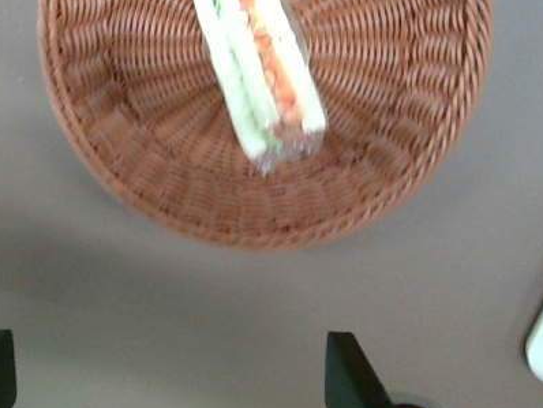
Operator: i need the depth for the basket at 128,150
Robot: 0.391 m.
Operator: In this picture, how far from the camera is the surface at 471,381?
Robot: 0.519 m.
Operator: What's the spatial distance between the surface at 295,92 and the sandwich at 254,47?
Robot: 0.039 m.
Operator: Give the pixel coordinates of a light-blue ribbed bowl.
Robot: Not in this picture.
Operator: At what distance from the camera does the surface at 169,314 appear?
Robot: 0.489 m.
